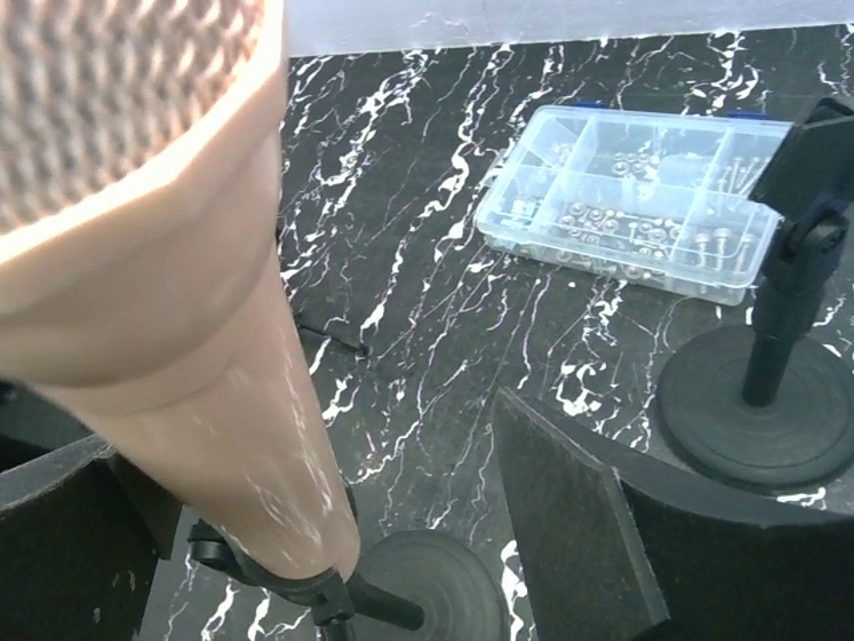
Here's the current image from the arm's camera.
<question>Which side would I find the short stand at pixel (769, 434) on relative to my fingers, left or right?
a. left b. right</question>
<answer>b.</answer>
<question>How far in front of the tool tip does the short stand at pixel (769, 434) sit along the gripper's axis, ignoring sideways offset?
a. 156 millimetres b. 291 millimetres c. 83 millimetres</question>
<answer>c.</answer>
